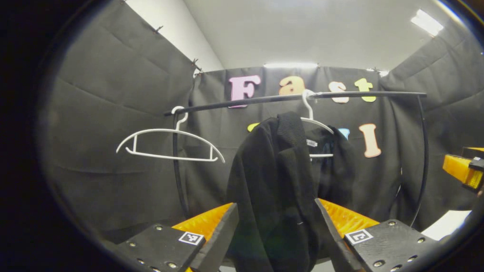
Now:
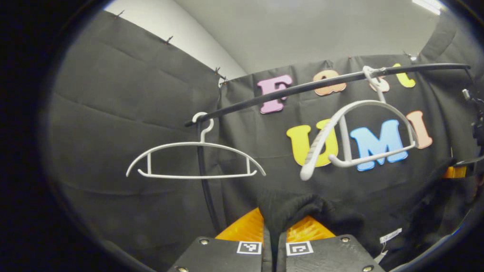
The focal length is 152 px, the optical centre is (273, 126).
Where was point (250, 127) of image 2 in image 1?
[216, 118]
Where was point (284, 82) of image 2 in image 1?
[253, 82]
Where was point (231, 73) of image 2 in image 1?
[208, 65]
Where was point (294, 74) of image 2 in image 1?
[264, 75]
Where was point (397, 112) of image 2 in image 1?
[325, 125]
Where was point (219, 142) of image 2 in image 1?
[188, 130]
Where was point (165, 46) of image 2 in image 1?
[154, 35]
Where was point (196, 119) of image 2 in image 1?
[174, 112]
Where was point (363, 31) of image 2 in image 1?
[344, 42]
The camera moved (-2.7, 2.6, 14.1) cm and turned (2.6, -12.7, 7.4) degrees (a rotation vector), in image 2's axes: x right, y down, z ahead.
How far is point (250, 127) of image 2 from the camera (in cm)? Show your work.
Same point in image 1: (216, 118)
Lens distortion: small
Corrected for the turn = (216, 118) rotated by (-2.6, 12.7, -7.4) degrees = (252, 130)
Disparity in y = 130 − 127 = 3 px, too small to triangulate
Depth ≈ 113.5 cm
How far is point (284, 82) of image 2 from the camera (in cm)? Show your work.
Same point in image 1: (253, 82)
Lens distortion: too large to triangulate
Depth ≈ 119.0 cm
